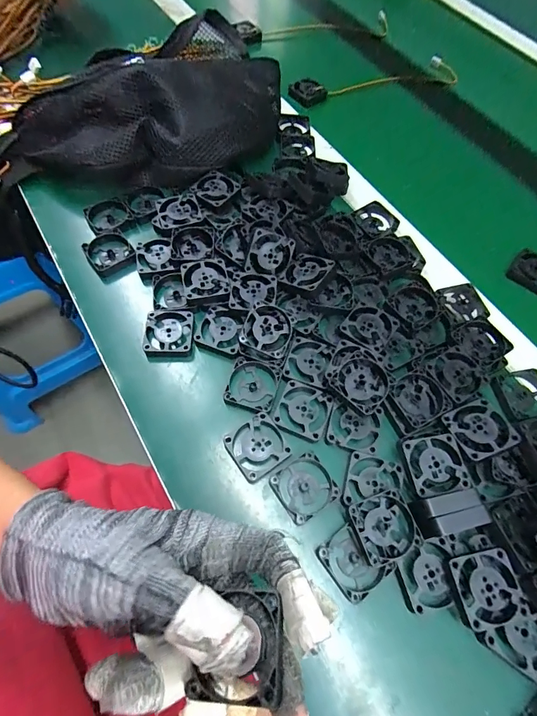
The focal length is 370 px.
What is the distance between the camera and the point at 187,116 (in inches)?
14.64

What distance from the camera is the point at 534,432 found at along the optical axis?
276mm

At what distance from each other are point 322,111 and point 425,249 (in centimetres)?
29.1

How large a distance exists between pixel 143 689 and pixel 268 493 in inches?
5.52

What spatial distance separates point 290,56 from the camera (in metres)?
0.594

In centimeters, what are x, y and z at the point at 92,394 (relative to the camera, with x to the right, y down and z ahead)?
(-49.7, 10.3, 105.5)

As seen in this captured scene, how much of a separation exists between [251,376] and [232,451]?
0.218 ft

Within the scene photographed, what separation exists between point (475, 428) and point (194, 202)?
0.324 meters

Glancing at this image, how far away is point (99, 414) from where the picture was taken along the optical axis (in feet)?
3.337

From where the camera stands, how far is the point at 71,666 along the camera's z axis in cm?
22.8

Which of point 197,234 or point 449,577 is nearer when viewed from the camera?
point 449,577

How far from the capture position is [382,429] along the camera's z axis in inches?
11.52

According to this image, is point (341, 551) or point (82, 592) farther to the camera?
point (341, 551)

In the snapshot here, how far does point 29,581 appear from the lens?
0.173 metres

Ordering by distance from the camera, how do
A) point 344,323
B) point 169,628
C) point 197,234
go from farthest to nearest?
point 197,234, point 344,323, point 169,628

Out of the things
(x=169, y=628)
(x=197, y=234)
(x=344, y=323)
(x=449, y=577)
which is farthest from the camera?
(x=197, y=234)

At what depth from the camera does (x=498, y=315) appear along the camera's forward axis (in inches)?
13.59

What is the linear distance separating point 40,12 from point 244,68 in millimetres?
312

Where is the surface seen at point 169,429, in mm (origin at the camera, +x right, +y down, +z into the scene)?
(-79, 57, 296)

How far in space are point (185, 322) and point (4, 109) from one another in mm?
342

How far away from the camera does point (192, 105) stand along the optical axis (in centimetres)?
37.2

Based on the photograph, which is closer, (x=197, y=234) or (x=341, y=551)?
(x=341, y=551)

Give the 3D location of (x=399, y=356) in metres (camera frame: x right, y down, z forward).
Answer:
(0.113, -0.001, 0.322)
